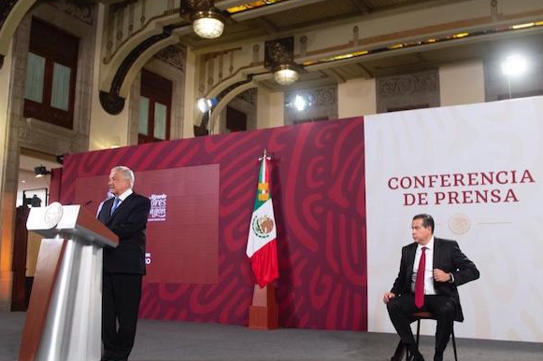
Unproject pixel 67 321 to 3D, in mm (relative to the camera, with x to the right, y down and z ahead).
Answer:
(-1135, 786, 3049)

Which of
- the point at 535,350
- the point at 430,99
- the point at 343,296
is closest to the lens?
the point at 535,350

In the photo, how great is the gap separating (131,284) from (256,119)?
32.0 feet

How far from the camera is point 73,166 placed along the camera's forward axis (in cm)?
800

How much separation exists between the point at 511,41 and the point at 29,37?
27.7 feet

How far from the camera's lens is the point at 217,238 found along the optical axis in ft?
21.9

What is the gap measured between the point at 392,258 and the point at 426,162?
1.05m

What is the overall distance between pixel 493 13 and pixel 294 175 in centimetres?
510

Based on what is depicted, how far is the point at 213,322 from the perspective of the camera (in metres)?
6.50

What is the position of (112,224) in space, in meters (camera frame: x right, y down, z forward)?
(-1.01, 0.28, 3.49)

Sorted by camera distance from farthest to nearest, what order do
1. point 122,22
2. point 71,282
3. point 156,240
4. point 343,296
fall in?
point 122,22 → point 156,240 → point 343,296 → point 71,282

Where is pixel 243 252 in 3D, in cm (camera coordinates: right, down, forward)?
(-33, 85, 647)

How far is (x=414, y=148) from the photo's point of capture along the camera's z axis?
19.0 feet

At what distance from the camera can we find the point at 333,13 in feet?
33.5

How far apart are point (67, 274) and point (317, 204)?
354 centimetres

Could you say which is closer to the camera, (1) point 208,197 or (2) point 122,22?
(1) point 208,197

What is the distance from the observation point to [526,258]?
5.20 m

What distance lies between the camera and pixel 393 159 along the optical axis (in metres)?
5.88

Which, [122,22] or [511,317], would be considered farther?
[122,22]

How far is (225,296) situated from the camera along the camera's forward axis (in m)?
6.49

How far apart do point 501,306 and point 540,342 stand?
44cm

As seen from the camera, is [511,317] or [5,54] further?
[5,54]

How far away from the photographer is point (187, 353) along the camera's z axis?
13.4 feet
